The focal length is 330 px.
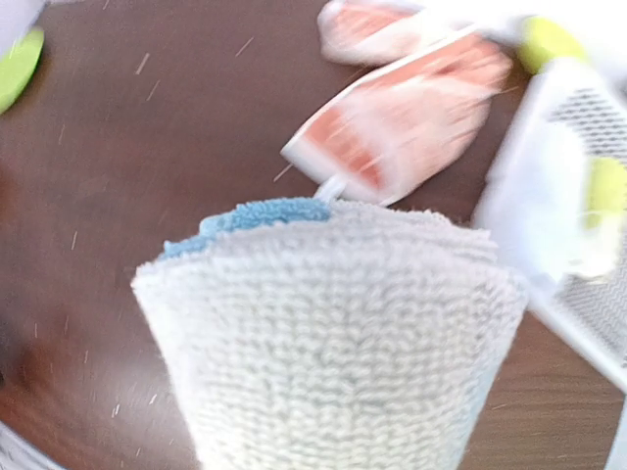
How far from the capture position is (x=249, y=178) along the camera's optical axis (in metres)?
0.327

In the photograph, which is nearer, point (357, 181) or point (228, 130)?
point (357, 181)

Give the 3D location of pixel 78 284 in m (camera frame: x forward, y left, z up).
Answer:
(0.301, 0.267, -0.057)

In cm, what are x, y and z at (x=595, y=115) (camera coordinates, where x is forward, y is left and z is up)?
(26.8, -31.4, 13.4)

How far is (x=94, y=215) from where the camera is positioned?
1.039 ft

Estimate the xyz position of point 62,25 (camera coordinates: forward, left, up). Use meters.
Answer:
(0.382, 0.451, 0.364)

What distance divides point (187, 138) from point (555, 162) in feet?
1.265

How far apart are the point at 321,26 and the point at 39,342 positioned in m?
0.527

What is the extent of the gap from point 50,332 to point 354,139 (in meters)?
0.412

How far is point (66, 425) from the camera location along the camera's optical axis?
267mm

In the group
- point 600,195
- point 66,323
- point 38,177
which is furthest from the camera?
point 38,177

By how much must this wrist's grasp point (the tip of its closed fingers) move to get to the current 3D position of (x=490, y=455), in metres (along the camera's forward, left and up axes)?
(0.180, -0.186, -0.189)

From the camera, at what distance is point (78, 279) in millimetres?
302

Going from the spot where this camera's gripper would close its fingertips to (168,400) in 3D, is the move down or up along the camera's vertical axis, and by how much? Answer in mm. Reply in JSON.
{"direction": "down", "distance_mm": 114}

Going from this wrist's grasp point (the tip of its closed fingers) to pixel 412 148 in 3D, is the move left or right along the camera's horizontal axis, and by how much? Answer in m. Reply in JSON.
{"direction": "right", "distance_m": 0.089}

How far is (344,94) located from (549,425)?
450mm

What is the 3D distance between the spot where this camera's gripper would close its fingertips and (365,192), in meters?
0.238

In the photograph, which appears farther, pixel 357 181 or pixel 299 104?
pixel 299 104

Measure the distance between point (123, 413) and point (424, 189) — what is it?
0.398m

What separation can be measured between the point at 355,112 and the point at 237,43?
190mm

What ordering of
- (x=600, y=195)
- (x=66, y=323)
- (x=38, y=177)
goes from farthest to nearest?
(x=38, y=177) > (x=66, y=323) > (x=600, y=195)

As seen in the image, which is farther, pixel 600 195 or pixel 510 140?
pixel 510 140

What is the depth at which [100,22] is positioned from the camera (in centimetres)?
37.8

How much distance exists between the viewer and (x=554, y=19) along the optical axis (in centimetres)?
32.1

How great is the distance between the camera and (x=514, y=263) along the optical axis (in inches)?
9.92

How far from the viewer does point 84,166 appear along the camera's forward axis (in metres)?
0.328

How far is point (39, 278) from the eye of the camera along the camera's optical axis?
300 mm
